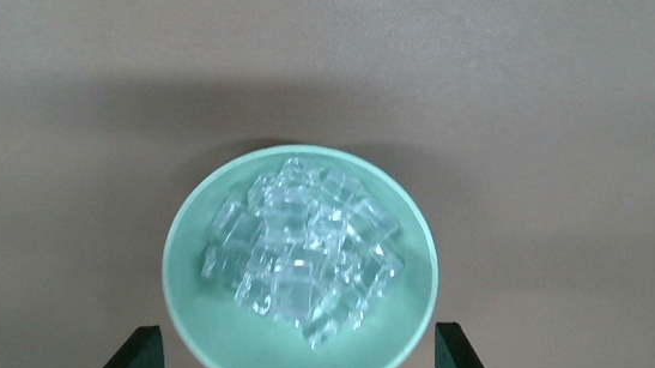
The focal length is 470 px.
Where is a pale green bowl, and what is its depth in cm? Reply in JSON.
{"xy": [259, 354], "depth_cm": 25.5}
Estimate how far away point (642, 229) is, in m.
0.272
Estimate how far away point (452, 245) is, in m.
0.275
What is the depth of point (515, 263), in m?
0.276
